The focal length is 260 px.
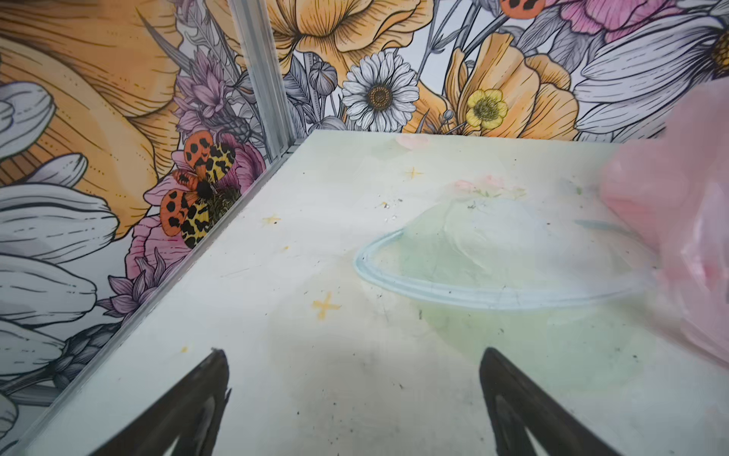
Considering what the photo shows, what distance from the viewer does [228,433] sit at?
0.523ft

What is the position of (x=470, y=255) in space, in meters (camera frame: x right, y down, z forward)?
(0.110, 0.032, 0.246)

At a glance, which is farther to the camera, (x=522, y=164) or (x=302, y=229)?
(x=522, y=164)

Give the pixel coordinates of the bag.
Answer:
(678, 221)

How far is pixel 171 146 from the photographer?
0.995 feet

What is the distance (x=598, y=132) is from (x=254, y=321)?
513 millimetres

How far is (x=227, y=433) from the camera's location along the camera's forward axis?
15.9cm

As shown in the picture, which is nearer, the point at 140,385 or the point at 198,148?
the point at 140,385

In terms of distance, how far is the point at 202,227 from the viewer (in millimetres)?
360

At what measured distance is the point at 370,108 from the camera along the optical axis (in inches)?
17.57

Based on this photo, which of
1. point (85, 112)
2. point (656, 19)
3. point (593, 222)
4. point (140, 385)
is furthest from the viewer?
point (656, 19)

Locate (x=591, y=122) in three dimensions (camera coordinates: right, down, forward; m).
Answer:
(0.344, -0.132, 0.371)

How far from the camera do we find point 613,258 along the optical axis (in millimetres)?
229

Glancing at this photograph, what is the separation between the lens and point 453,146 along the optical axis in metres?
0.40

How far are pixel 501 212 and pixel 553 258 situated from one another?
0.224ft

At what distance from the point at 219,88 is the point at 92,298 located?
0.28 meters

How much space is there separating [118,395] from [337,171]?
303 mm

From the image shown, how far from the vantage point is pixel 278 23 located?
15.85 inches
